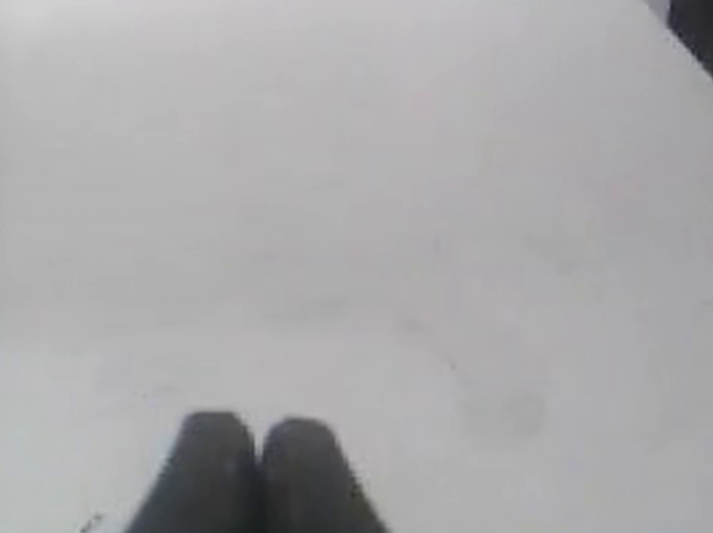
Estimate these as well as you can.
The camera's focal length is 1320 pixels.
Input: what depth is pixel [521, 14] at
Reply in plain English.
Output: Maybe 60.8cm.
Input: what depth is pixel [636, 60] at
Reply in plain English.
Output: Maybe 57.5cm.
Input: what depth is pixel [526, 459] at
Reply in plain English.
Output: Maybe 37.8cm.
Input: what depth is pixel [288, 175] at
Reply in plain English.
Output: Maybe 49.1cm.
Input: what depth is pixel [357, 81] at
Reply in plain English.
Output: Maybe 55.2cm.
Input: what depth is pixel [347, 124] at
Reply in plain English.
Output: Maybe 52.3cm.
Input: Depth of pixel [703, 365] from the viewer? Reply in plain English.
Output: It's about 41.4cm away.
Input: Checking: how far is pixel [703, 365] from pixel [288, 175]? Reply in plain English.
Output: Around 16.4cm.
